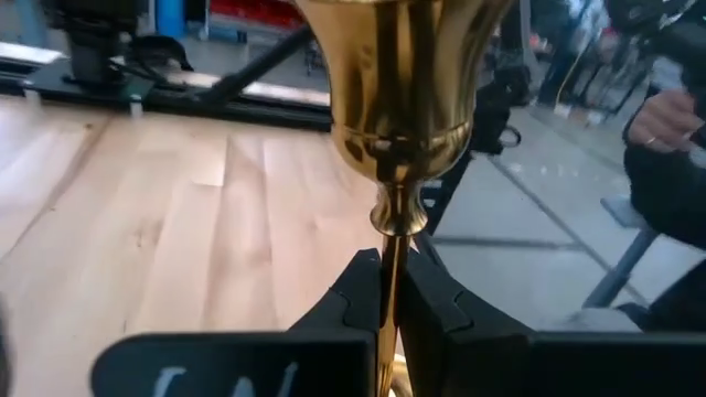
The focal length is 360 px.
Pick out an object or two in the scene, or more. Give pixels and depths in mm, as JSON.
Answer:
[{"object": "cup", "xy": [402, 76], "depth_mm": 65}]

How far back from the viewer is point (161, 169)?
374 mm

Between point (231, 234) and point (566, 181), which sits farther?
point (566, 181)

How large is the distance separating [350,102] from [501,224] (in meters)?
2.230

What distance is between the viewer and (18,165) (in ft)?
1.069

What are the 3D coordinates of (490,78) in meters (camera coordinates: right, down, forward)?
(0.221, -0.203, 0.585)

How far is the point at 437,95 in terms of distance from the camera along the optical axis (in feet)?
0.221

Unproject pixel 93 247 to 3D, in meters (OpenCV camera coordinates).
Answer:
(-0.202, 0.035, 0.272)

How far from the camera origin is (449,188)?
2.135ft

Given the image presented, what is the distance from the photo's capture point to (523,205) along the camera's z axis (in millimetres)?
2408

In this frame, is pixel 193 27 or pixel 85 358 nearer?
pixel 85 358

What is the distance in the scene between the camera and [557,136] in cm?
405.7

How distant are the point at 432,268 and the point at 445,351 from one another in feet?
0.092

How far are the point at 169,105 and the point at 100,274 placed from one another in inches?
11.46

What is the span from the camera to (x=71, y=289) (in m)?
0.240

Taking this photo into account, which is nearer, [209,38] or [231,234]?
[231,234]

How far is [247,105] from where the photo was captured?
1.713 feet

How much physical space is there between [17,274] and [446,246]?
1717 millimetres
